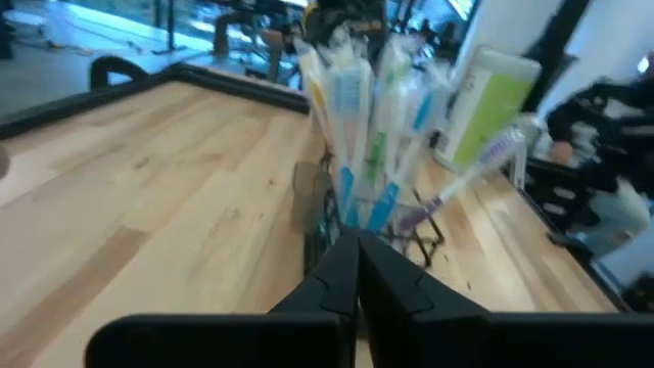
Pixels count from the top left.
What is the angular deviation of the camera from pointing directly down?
62 deg
